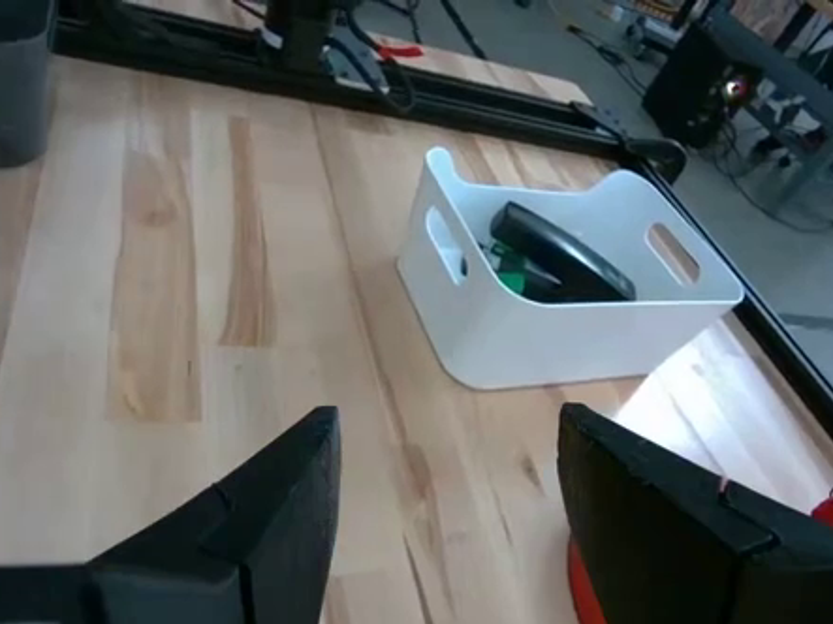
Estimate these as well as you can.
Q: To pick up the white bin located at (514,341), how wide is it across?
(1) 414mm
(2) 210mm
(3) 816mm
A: 2
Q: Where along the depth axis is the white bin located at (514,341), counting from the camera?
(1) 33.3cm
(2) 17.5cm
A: 1
